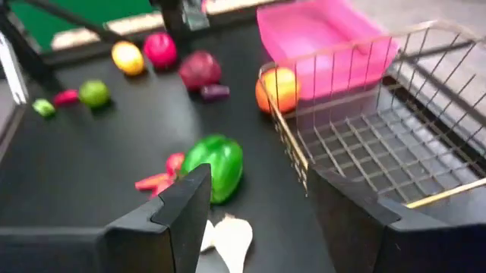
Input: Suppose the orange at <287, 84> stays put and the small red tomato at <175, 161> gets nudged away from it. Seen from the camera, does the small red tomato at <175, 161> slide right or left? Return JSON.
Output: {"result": "left"}
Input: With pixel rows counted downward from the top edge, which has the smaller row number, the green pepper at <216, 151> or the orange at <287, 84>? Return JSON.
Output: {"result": "the orange"}
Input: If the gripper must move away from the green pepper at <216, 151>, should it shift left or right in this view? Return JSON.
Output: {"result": "right"}
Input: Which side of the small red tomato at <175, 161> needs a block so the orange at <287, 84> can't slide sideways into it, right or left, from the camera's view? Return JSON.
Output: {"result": "right"}
